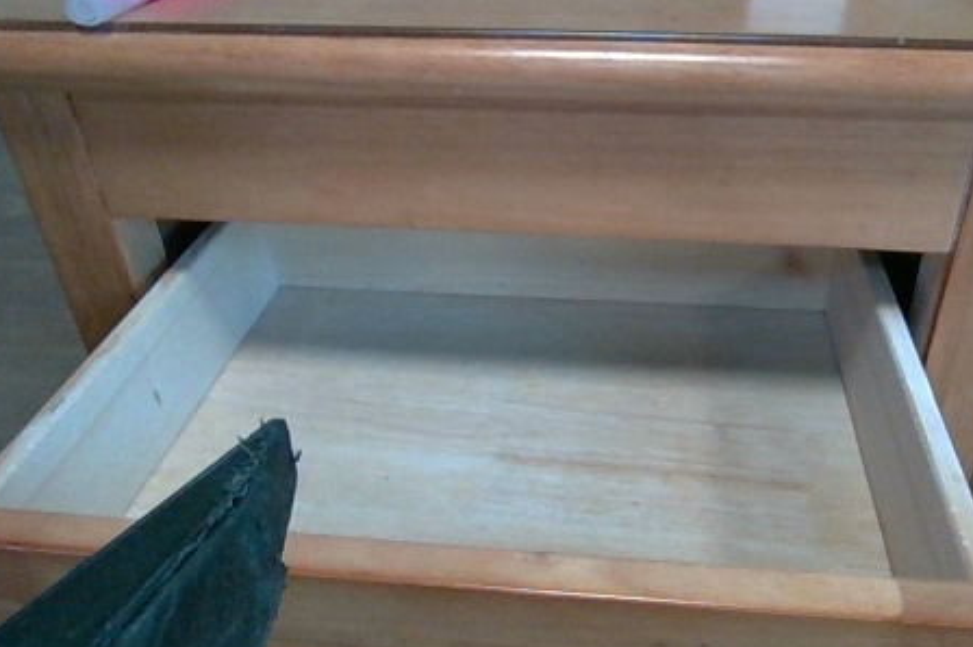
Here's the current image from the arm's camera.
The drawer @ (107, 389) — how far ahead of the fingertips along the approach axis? 20.8 centimeters
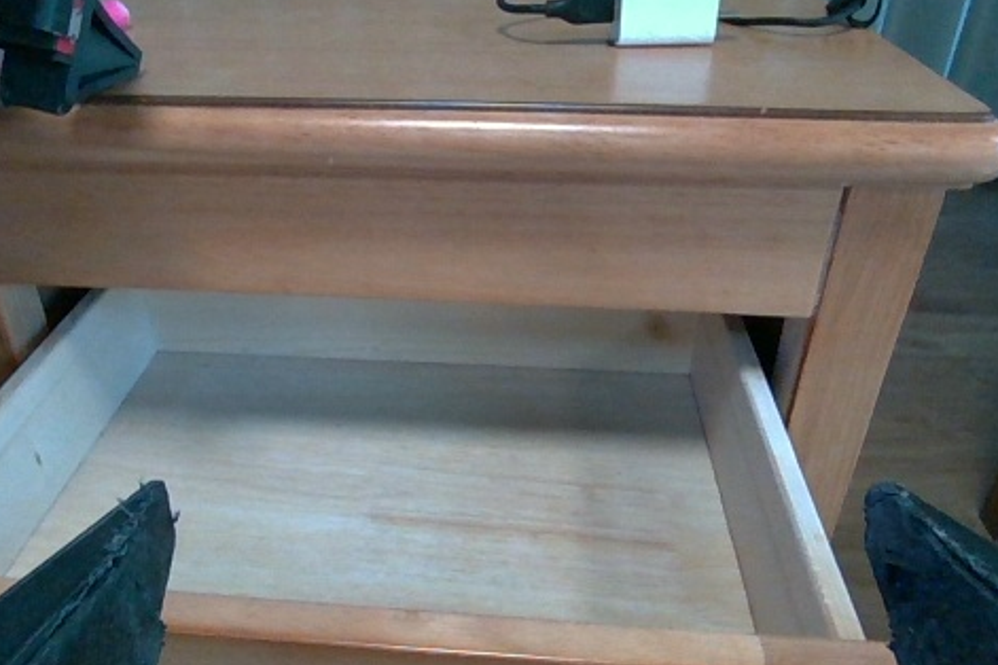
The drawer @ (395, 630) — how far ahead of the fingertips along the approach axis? 8.3 centimeters
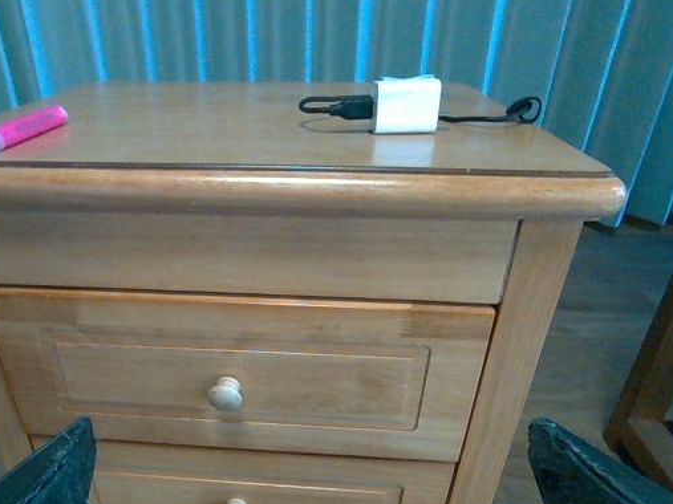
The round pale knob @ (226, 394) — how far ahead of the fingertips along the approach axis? 23.3 centimeters
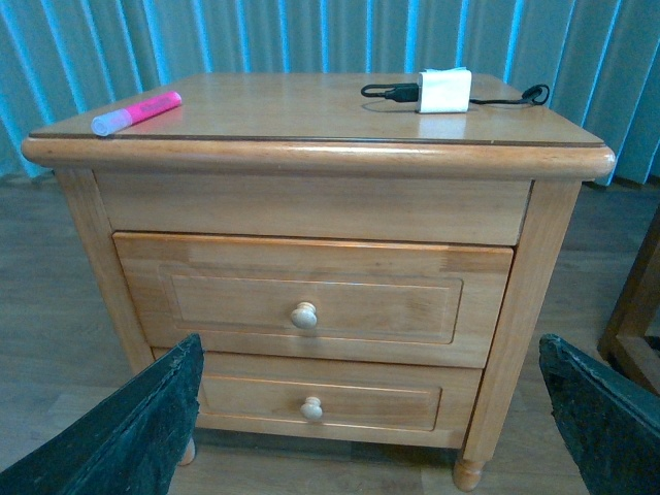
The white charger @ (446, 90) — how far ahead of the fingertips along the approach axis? 32.5 centimeters
